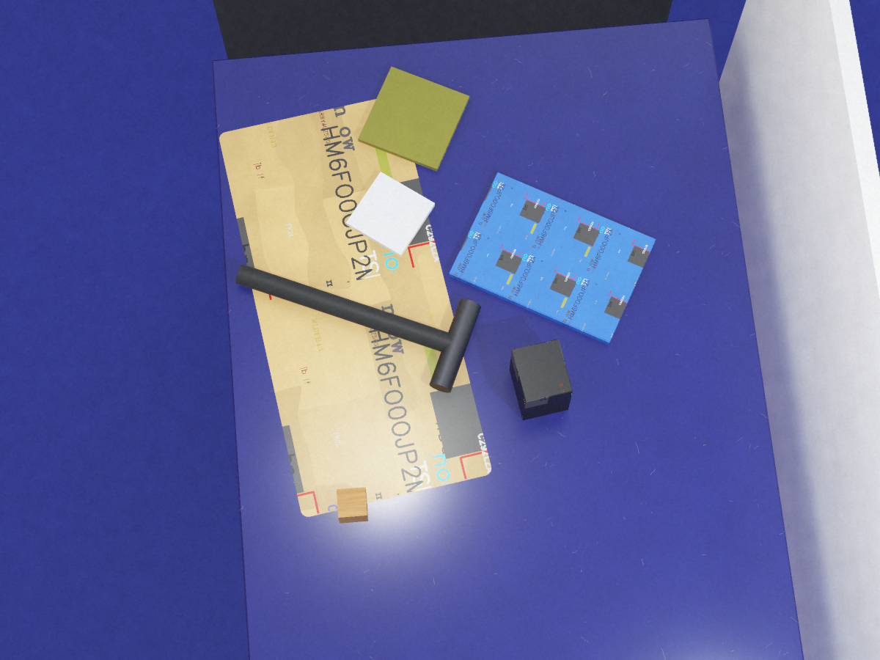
spatial distance the book at pixel x=552, y=258 to the box at pixel x=540, y=379 = 0.19 m
spatial distance the tile at pixel x=413, y=119 to the hammer at pixel x=378, y=320 = 0.27 m
spatial distance pixel x=640, y=213 to pixel x=217, y=298 = 1.05 m
spatial distance pixel x=364, y=504 to pixel x=400, y=297 = 0.26 m
